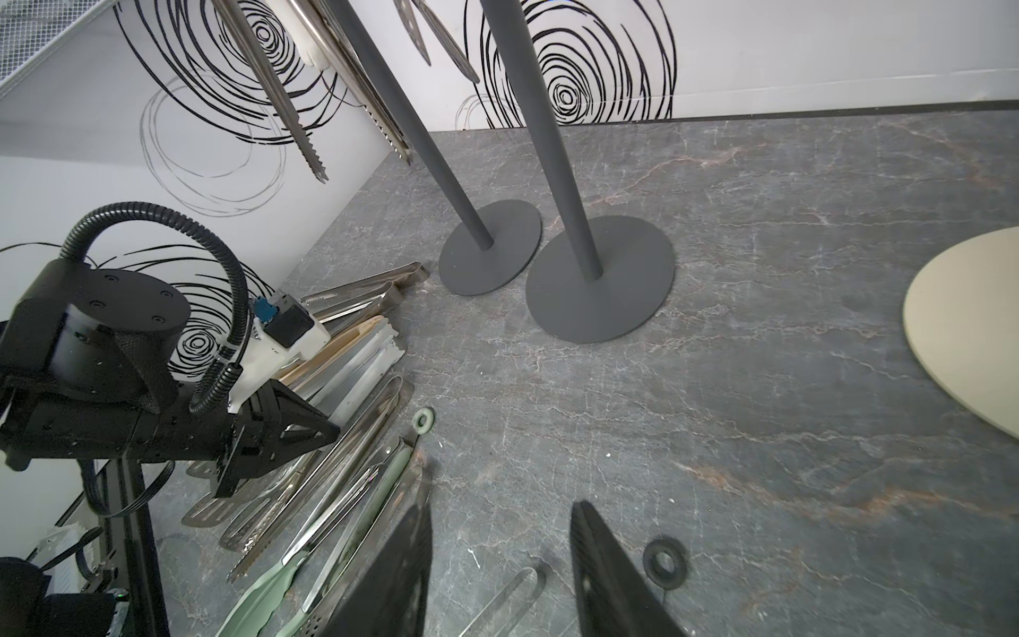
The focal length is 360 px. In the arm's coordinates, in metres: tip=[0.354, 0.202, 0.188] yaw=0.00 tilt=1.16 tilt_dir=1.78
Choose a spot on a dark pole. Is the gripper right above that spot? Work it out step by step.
Dark pole: at (507, 41)
Going straight down, the gripper lands at: (619, 573)
Offset right in the image ~ 0.018 m, ignoring height (the point only appears left of the landing spot because of the viewpoint)
Offset up in the image ~ 0.208 m
Image right, in the arm's axes = (cos(yaw), sin(yaw)) = (cos(0.00), sin(0.00)) = (1.000, 0.000)
Image up, in the arm's axes = (-sin(yaw), cos(yaw)) = (0.000, 1.000)
Move = offset right * image right + offset up * image up = 0.018 * (1.000, 0.000) + 0.208 * (0.000, 1.000) = (0.018, 0.208) m
Target = tip + move = (0.354, 0.202) + (0.018, 0.208) = (0.372, 0.410) m
Length of the move = sqrt(0.018**2 + 0.208**2) = 0.209 m
Lined up (within 0.02 m)? 0.209 >= 0.02, so no
